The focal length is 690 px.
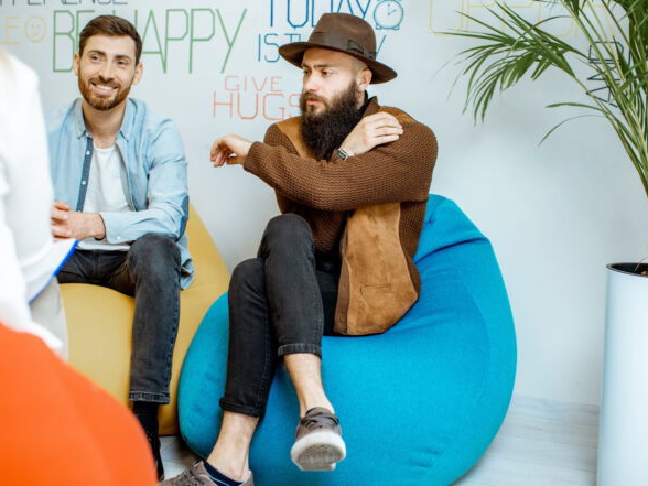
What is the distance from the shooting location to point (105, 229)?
6.71ft

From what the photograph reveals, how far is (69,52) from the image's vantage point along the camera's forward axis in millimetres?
3076

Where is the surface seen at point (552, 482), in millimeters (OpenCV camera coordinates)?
(635, 665, 1943)

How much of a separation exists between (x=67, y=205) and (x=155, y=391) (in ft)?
2.05

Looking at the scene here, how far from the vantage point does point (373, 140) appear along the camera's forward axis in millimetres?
2011

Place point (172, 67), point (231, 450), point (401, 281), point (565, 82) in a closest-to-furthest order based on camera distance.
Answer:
point (231, 450) → point (401, 281) → point (565, 82) → point (172, 67)

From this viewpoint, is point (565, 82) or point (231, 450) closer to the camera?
point (231, 450)

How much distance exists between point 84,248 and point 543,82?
5.47 ft

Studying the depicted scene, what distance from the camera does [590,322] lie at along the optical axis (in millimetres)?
2524

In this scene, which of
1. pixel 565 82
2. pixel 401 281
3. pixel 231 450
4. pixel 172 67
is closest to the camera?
pixel 231 450

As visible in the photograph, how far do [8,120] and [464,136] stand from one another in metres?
2.11

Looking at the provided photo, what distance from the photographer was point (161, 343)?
1.89 meters

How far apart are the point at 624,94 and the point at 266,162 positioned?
105cm

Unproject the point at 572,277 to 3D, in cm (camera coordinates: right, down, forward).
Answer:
(90, 12, 253)

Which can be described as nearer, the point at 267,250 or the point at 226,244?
the point at 267,250

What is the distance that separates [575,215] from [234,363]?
1412mm

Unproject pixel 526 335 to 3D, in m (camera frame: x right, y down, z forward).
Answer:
(0.75, 0.35, 2.60)

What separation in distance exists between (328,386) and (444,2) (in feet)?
5.04

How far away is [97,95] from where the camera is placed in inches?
87.0

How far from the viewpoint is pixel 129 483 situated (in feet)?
2.25

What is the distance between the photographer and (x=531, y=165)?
2.53 metres

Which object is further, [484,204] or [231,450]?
[484,204]

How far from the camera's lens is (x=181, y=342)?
6.86 feet
